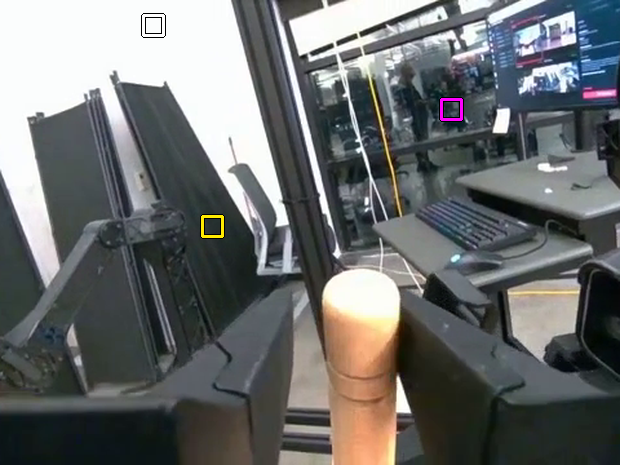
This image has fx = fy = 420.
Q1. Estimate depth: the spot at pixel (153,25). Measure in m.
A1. 3.04

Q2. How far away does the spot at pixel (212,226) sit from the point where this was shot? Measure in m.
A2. 3.08

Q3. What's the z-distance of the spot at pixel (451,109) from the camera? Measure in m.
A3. 3.50

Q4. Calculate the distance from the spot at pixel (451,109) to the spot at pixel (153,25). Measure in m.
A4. 2.43

